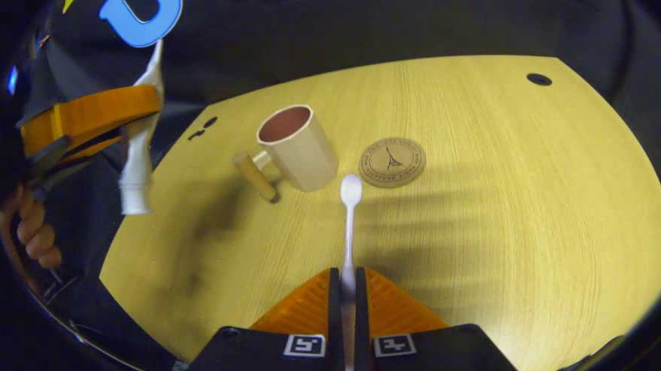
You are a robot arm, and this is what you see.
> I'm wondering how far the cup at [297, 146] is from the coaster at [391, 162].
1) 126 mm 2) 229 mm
1
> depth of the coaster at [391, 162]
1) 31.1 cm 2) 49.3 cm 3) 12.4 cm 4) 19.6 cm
1
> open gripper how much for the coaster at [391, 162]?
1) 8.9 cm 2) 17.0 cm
1
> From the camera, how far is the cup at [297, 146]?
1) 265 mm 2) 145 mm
1
